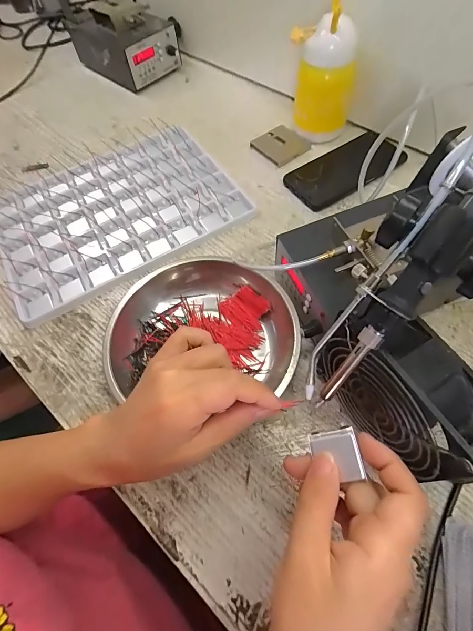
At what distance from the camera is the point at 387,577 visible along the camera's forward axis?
0.509ft

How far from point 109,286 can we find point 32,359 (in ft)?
0.370

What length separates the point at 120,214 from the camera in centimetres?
43.8

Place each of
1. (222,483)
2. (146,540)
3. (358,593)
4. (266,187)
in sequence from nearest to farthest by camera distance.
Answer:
(358,593), (222,483), (146,540), (266,187)

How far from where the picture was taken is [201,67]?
2.060 feet

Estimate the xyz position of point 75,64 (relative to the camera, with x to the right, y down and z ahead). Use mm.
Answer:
(-313, -490, 649)

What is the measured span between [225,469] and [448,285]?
0.286 m

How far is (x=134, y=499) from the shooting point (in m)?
0.289

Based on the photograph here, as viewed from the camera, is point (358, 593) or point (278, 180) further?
point (278, 180)

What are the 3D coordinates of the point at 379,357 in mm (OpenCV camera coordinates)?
(91, 27, 211)

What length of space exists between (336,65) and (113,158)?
33.3cm

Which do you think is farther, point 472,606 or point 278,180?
point 278,180

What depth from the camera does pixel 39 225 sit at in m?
0.438

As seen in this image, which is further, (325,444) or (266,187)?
(266,187)

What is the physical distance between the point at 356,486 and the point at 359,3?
57.9 centimetres

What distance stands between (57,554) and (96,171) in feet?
1.548

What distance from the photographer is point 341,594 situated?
0.513 feet

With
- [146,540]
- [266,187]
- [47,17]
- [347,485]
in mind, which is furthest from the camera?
[47,17]

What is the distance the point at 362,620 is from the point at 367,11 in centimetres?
64.6

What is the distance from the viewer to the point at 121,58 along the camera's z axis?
0.558m

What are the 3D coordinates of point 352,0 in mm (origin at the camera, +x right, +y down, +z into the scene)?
(153, -414, 437)

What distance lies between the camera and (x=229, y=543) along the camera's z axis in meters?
0.270

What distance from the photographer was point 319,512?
7.01 inches
